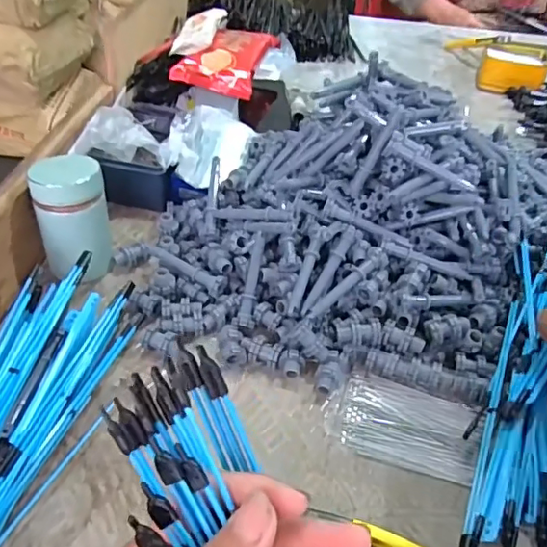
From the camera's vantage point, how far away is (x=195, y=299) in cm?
52.8

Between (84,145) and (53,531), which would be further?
(84,145)

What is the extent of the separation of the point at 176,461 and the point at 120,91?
23.19 inches

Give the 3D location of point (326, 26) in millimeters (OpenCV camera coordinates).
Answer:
(105, -486, 1071)

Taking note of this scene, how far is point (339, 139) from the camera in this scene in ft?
1.813

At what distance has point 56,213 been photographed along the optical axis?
512mm

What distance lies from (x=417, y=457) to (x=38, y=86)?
1781 mm

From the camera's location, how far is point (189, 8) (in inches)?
38.62

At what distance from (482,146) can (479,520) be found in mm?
374

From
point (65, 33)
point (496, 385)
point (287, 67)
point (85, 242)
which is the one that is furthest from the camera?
point (65, 33)

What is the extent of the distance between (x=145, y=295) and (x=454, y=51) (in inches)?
34.97

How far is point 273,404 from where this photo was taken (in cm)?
46.5

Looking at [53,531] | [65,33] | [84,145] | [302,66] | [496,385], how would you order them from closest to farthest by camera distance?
[53,531] < [496,385] < [84,145] < [302,66] < [65,33]

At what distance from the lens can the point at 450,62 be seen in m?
1.028

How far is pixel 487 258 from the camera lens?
528 millimetres

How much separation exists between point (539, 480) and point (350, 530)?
263 mm

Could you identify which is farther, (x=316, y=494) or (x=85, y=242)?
(x=85, y=242)

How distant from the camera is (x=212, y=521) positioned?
0.205m

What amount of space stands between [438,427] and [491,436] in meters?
0.054

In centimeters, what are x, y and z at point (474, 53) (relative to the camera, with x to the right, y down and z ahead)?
(40.0, -43.8, 108.5)

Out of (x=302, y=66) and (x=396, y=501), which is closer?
(x=396, y=501)

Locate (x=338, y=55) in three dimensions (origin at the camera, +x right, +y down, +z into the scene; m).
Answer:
(0.121, -0.407, 1.016)

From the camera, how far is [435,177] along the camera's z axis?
524 millimetres
